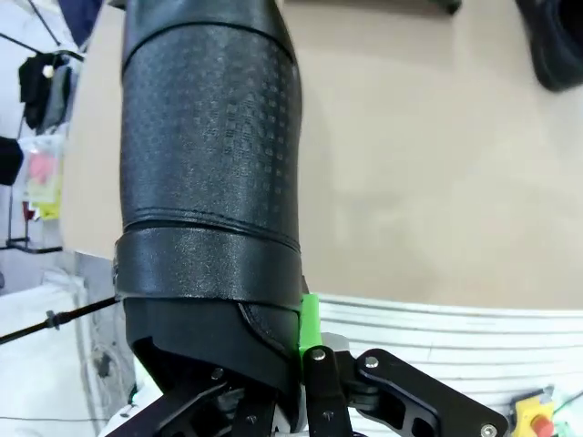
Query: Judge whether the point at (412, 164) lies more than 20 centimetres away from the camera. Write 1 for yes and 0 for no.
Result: 1
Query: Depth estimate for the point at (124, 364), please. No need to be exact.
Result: 144 centimetres
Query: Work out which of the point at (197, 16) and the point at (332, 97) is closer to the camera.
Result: The point at (197, 16)
